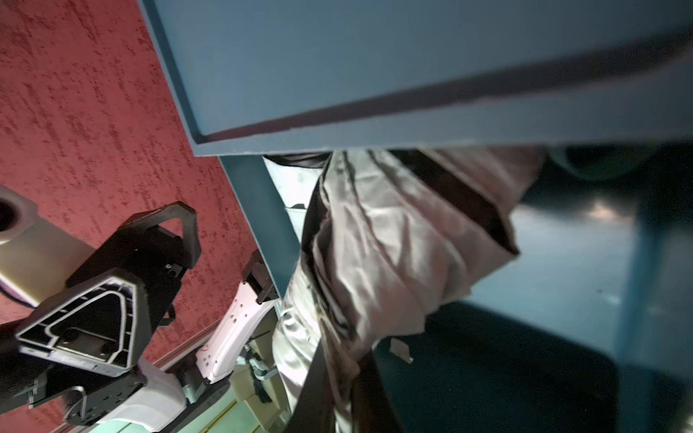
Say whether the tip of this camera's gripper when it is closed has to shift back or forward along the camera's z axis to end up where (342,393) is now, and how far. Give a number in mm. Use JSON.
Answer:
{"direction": "back", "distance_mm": 24}

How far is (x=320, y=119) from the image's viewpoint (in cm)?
6.4

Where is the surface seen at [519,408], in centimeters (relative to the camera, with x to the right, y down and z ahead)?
(8.5, 8.8, 11.6)

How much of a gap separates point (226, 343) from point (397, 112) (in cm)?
51.1

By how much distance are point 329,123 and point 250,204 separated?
0.396 ft

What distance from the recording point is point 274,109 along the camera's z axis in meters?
0.077

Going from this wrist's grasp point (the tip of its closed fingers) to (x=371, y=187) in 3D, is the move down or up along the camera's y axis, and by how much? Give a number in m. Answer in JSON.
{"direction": "up", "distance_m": 0.058}

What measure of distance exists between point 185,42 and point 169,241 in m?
0.179

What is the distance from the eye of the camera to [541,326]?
116 millimetres

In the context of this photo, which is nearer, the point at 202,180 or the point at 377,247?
the point at 377,247

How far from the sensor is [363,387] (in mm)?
69

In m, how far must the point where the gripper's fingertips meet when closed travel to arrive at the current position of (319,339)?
0.019

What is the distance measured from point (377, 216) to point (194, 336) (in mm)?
802

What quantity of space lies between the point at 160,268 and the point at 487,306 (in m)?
0.266

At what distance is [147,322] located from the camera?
17.6cm

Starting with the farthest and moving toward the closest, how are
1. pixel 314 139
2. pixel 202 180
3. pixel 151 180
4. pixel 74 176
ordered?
pixel 202 180
pixel 151 180
pixel 74 176
pixel 314 139

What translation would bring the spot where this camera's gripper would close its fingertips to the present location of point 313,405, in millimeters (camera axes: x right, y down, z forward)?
(-8, -3, -32)

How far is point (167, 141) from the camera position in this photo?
1.836 ft

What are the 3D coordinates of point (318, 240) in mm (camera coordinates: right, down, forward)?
(-8, 9, 81)

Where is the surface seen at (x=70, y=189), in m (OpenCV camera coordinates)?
(-0.518, -0.040, 0.462)

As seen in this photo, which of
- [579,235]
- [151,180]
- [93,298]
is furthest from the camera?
[151,180]

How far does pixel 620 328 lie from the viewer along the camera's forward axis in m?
0.094

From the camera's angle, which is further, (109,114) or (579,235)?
(109,114)

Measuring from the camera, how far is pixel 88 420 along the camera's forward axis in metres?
0.263

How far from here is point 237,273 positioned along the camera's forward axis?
737mm

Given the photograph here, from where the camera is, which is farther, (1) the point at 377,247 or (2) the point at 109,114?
(2) the point at 109,114
